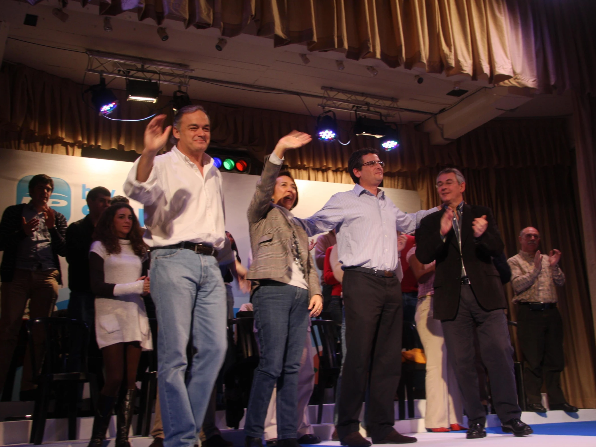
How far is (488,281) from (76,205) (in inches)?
176

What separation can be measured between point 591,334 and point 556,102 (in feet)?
10.4

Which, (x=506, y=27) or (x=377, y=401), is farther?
(x=506, y=27)

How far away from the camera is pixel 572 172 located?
771 centimetres

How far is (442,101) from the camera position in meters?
7.08

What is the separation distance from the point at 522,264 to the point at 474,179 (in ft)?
8.63

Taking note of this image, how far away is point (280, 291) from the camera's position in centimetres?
267

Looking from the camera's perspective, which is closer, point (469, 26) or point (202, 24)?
point (202, 24)

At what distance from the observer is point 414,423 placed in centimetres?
364

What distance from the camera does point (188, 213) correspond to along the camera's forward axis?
235 centimetres

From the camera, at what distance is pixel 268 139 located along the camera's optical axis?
7117mm

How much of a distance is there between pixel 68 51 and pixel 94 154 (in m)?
1.22

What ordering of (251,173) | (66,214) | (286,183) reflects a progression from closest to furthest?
(286,183), (66,214), (251,173)

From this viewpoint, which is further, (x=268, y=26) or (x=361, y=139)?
(x=361, y=139)

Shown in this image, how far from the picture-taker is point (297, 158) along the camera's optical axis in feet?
23.5

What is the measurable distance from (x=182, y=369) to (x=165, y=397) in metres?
0.12

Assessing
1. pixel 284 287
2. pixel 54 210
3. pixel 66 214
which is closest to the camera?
pixel 284 287

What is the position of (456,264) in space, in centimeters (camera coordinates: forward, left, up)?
(321, -95, -24)

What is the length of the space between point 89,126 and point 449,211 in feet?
15.1

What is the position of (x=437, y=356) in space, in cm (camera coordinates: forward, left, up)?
(361, -94, -89)

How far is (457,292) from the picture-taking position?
3.16 m

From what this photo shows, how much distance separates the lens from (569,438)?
2.84m

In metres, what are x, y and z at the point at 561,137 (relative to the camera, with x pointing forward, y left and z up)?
(7.60, -3.75, 1.22)
